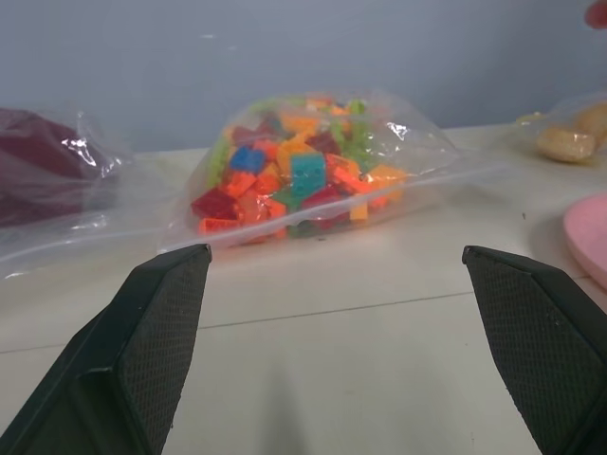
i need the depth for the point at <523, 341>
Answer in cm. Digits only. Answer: 7.6
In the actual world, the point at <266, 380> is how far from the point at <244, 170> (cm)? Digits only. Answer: 21.5
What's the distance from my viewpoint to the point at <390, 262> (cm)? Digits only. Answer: 29.9
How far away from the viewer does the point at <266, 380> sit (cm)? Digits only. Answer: 20.8
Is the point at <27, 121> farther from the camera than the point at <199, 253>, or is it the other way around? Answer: point at <27, 121>
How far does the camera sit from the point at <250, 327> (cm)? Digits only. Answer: 24.5
